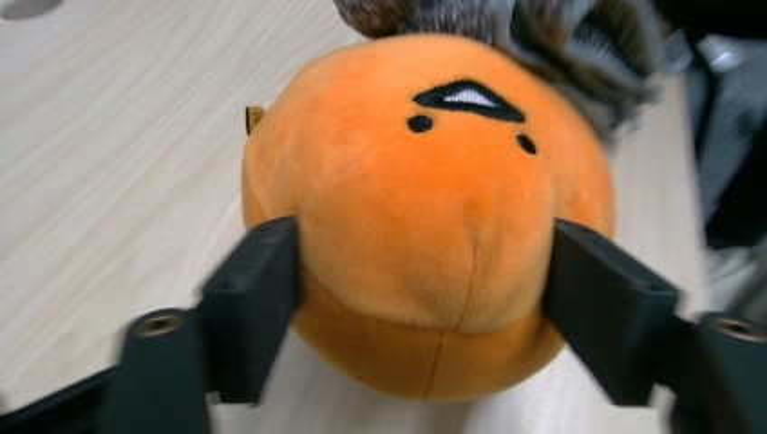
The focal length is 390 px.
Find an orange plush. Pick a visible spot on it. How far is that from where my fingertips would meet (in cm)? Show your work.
Where the fingertips would meet: at (417, 243), depth ≈ 11.4 cm
Orange plush: at (424, 154), depth ≈ 8.4 cm
Ahead = object depth − fingertip depth = 8.4 − 11.4 = -3.0 cm
Right of the fingertips ≈ -0.1 cm
Down from the fingertips ≈ -2.1 cm
Straight-line distance = √(ahead² + right² + down²) = √((-3.0)² + (-0.1)² + (-2.1)²) = 3.7 cm
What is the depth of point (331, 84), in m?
0.098
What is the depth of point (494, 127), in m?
0.090
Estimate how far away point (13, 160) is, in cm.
23.2
